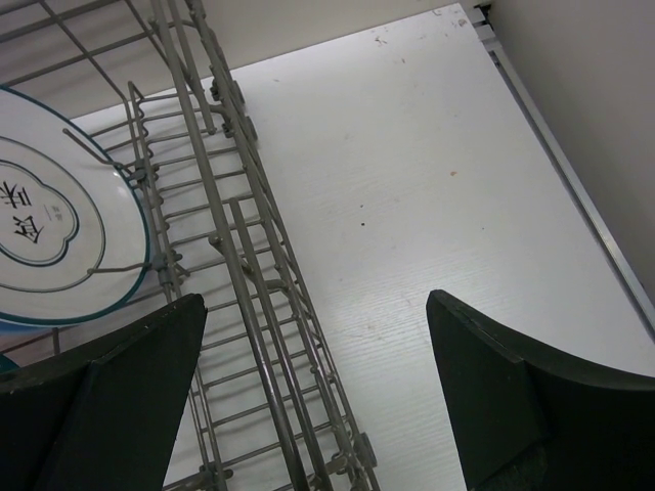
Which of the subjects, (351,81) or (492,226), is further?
(351,81)

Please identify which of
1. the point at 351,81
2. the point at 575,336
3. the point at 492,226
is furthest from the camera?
the point at 351,81

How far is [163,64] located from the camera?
1.414 ft

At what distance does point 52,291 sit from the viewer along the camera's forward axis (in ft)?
0.925

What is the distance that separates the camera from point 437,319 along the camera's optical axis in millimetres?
135

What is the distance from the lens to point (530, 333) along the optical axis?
0.349 metres

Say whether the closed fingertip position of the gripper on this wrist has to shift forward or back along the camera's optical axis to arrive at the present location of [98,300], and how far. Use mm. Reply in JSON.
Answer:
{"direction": "forward", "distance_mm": 156}

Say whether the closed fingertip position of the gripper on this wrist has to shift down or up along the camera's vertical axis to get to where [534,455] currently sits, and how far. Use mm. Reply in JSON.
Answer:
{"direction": "down", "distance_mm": 17}

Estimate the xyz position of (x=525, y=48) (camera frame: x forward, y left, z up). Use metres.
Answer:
(0.460, -0.225, 0.230)

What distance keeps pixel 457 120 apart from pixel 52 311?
1.319 feet

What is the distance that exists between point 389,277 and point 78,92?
383 mm

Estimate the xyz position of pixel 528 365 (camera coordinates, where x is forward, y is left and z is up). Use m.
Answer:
(0.077, -0.038, -0.022)

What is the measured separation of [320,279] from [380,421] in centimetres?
13.4

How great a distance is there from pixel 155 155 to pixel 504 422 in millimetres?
443

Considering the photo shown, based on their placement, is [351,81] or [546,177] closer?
[546,177]

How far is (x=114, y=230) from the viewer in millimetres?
354

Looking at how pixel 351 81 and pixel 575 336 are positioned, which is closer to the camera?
pixel 575 336

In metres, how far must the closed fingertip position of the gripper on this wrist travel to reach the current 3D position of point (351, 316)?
0.224

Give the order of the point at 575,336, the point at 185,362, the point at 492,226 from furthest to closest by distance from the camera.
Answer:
the point at 492,226 > the point at 575,336 > the point at 185,362

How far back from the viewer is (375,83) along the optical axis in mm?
453

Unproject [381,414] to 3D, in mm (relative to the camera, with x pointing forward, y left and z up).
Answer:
(337, -43, -139)

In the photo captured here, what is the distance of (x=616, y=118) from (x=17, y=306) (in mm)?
507

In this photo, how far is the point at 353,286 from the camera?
377 millimetres

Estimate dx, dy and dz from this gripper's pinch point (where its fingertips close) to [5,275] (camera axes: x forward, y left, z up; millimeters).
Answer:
(112, 207, 1)

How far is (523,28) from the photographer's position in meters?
0.457

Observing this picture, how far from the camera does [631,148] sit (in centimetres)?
36.8

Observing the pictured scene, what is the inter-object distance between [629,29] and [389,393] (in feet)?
1.201
